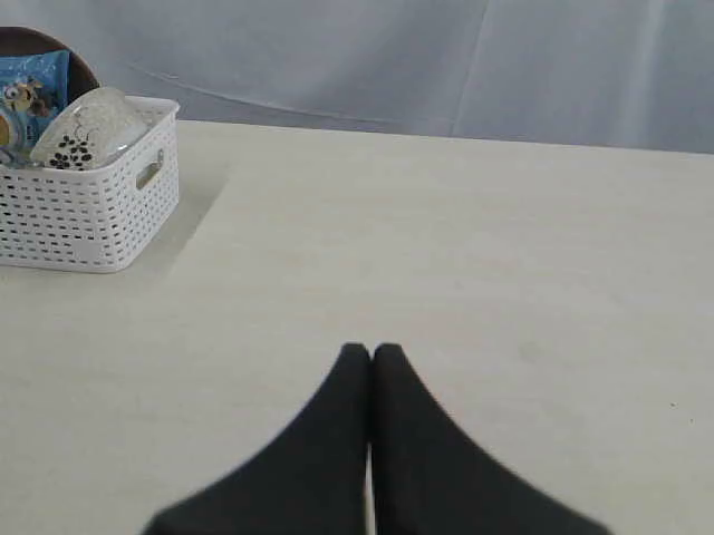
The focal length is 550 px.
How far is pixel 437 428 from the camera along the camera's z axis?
0.268ft

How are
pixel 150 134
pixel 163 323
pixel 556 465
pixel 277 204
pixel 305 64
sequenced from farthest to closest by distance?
1. pixel 305 64
2. pixel 277 204
3. pixel 150 134
4. pixel 163 323
5. pixel 556 465

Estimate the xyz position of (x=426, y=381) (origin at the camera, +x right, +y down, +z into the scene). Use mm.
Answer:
(44, 85, 340)

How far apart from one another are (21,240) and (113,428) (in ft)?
0.603

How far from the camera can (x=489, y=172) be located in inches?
22.73

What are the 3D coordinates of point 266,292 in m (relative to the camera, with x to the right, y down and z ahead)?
(-0.066, 0.036, 0.404)

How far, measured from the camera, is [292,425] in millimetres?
82

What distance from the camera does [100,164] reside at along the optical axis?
394 mm

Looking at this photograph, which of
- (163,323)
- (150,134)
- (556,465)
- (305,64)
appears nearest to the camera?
(556,465)

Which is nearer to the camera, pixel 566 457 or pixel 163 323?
pixel 566 457

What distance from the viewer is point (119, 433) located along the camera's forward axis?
0.302 m

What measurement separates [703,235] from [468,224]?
20.8 centimetres

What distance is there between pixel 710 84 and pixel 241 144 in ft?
1.921

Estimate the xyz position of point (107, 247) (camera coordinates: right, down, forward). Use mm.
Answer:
(-183, 3, 407)

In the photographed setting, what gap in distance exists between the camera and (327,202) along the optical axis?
0.514 m

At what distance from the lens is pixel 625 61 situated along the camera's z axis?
69.0 cm

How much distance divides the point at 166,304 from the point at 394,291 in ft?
0.537

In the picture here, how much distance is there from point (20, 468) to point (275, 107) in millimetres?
569

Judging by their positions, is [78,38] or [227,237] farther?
[78,38]

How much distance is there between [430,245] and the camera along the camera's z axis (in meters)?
0.462

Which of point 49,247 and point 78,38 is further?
point 78,38

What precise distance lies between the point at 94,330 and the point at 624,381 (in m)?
0.342

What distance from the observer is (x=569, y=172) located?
58.5cm
